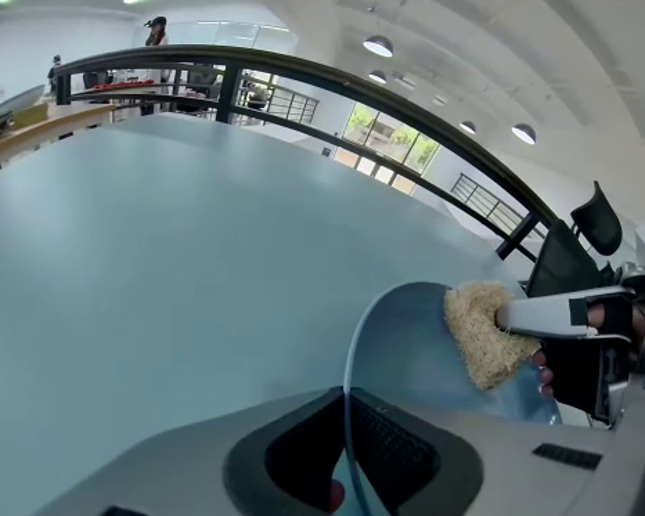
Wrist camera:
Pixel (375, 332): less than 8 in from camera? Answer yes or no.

yes

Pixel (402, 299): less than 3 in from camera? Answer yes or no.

no

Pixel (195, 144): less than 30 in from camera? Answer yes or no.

yes

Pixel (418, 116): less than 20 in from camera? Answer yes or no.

no

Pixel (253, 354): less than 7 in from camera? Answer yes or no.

yes

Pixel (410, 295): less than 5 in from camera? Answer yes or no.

no

